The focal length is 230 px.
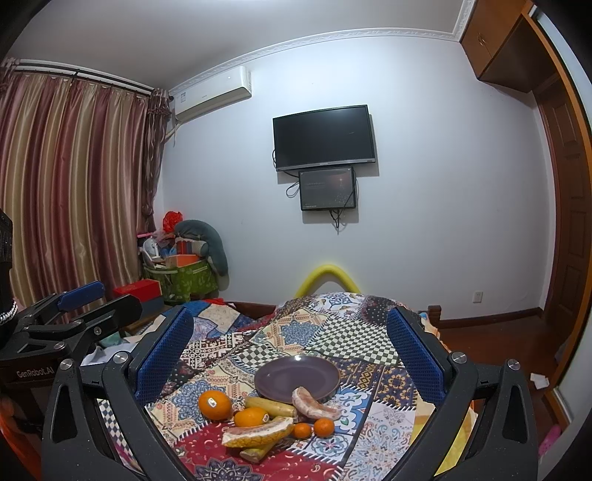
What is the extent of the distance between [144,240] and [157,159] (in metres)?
0.85

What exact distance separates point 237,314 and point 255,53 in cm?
219.0

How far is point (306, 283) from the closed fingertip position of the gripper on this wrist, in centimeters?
163.3

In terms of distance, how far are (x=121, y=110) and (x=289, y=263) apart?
7.087 ft

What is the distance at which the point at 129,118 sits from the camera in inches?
62.01

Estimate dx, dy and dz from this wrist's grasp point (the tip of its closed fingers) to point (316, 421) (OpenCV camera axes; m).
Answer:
(0.046, 0.267, 0.179)

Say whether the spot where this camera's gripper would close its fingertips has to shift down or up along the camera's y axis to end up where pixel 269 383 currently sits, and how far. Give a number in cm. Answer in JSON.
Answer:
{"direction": "down", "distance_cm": 27.4}

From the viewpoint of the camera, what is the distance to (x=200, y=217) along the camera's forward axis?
6.591 ft

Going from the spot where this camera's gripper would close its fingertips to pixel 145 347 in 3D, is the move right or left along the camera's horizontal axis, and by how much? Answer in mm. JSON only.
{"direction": "left", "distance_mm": 59}

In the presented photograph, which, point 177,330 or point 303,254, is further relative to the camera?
point 303,254

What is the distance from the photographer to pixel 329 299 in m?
0.85

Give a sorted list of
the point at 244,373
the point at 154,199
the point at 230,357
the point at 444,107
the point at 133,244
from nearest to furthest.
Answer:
the point at 244,373, the point at 230,357, the point at 444,107, the point at 133,244, the point at 154,199

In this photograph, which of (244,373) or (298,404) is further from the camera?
(244,373)

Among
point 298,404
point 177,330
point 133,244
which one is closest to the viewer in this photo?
point 177,330

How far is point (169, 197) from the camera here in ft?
6.95

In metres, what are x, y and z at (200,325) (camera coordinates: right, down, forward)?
(-0.457, 0.413, 1.074)

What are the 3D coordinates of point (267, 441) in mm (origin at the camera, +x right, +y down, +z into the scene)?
(-32, 290, 245)

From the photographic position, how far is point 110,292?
1487 mm

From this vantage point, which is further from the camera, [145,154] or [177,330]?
[145,154]

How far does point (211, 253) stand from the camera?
73.27 inches

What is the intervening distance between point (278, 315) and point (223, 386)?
18.04 inches

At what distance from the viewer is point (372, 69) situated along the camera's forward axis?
4.294 feet

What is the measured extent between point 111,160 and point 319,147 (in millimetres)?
1761

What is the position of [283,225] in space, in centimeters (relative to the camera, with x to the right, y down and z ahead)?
(-4.6, -15.4, 176.0)

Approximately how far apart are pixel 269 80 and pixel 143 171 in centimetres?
146.8

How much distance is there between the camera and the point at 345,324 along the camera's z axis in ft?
2.35

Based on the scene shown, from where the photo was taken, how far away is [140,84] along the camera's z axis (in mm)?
1555
